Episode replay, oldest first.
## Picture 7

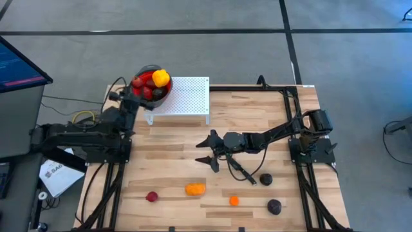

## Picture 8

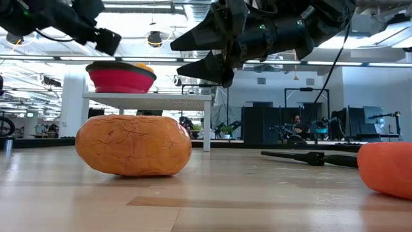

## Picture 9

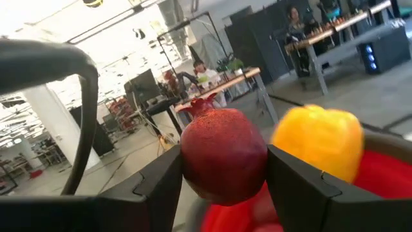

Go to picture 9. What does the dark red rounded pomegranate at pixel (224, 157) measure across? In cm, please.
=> Approx. 4.0 centimetres.
